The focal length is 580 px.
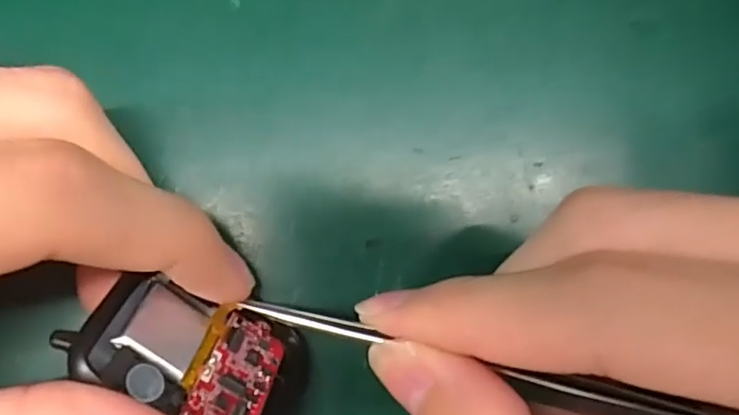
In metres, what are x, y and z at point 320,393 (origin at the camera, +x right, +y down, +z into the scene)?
(-0.012, 0.044, 0.139)

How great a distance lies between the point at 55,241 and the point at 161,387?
0.04 m

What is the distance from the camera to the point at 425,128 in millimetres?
315

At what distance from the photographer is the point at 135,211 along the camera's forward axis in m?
0.10

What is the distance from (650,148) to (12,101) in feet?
0.72

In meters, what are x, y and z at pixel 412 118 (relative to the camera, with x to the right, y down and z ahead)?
(0.023, -0.048, 0.315)

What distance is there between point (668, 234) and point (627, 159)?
0.15 metres

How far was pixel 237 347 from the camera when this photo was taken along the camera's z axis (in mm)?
125

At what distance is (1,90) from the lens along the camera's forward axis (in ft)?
0.32

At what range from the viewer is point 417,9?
29.3cm

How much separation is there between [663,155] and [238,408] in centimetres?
19.0

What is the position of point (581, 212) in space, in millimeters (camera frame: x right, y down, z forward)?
(38, 1, 107)

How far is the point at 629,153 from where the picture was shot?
24.3cm

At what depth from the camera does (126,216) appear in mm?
94

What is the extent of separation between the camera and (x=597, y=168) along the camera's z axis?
0.844 ft

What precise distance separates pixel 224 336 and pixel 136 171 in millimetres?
40

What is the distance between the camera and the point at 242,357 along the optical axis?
124 mm
